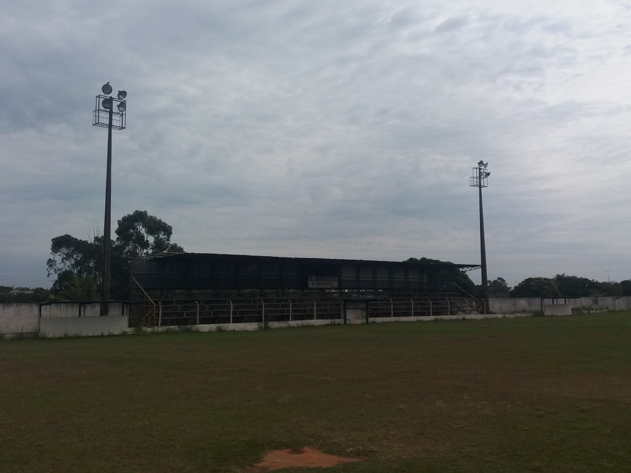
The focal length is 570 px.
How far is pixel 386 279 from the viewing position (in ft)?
174

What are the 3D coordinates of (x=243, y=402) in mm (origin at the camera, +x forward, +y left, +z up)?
(11500, 1445, -3343)

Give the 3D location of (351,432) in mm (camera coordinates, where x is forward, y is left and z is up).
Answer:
(9141, -577, -3130)

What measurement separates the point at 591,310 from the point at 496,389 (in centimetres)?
5418

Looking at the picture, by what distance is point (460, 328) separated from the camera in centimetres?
3441

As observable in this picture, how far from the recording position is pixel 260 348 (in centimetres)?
2297

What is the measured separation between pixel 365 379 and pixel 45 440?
7937 millimetres

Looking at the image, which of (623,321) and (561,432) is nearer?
(561,432)

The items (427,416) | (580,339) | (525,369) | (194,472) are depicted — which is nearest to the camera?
(194,472)

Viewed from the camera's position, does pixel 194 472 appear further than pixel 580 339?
No

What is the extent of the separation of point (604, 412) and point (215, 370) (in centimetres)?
1010

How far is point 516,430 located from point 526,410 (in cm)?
159

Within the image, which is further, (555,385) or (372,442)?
(555,385)

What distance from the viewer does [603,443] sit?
8156 mm

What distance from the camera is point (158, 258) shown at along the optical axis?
40.4m

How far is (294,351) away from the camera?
21359 millimetres

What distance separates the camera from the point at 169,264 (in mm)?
41500

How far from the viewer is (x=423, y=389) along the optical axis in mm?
12828

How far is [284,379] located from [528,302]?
4966cm

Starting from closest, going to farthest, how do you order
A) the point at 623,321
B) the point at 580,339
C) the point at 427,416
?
the point at 427,416 → the point at 580,339 → the point at 623,321

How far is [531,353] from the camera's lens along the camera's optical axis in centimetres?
1975

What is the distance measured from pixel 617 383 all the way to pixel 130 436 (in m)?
10.7

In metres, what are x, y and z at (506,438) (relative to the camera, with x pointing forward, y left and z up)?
(8.59, -2.87, -3.04)
